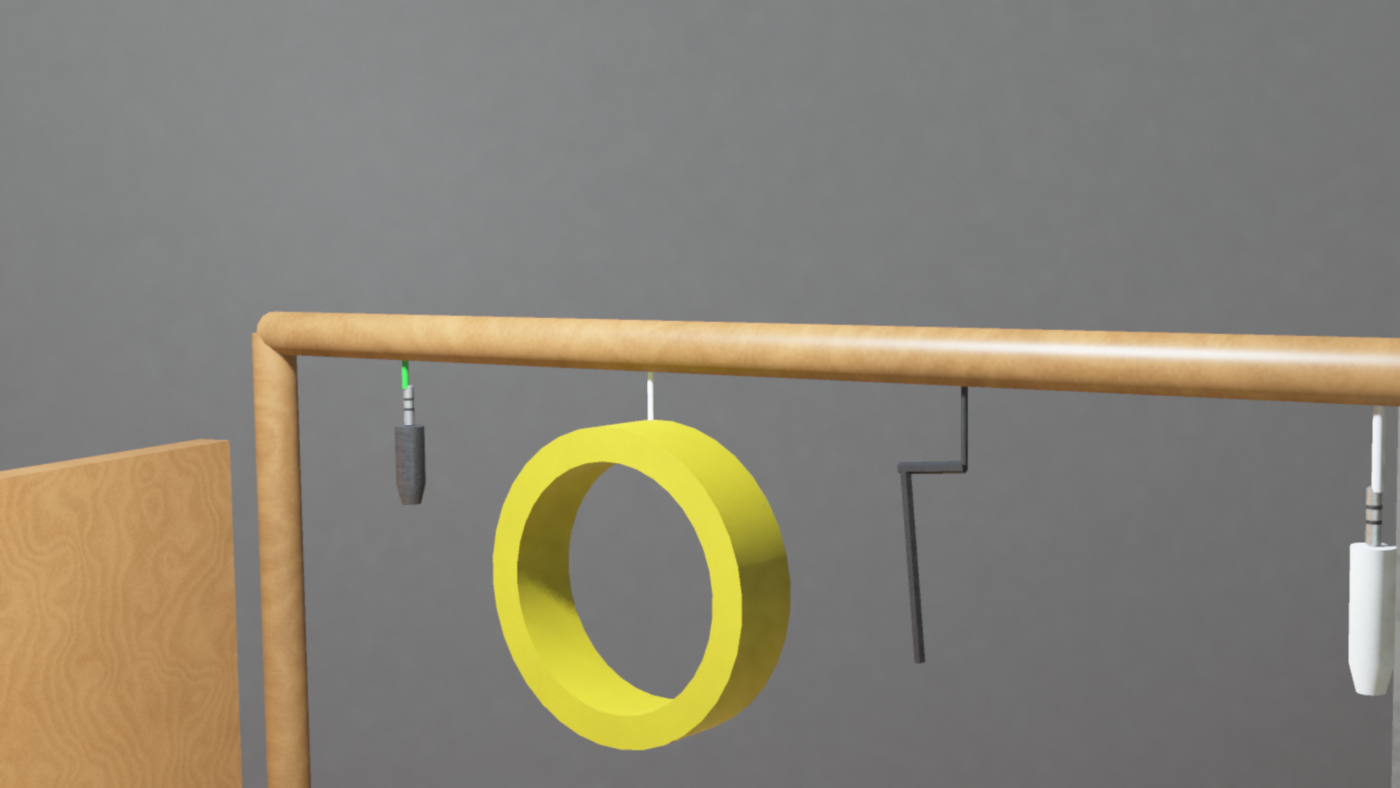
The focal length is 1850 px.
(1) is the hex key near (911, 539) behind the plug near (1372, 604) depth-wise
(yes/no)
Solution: yes
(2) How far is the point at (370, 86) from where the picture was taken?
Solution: around 345.0 centimetres
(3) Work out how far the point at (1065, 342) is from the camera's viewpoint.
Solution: around 46.9 centimetres
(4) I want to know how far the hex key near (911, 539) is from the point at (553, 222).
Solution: around 305.7 centimetres
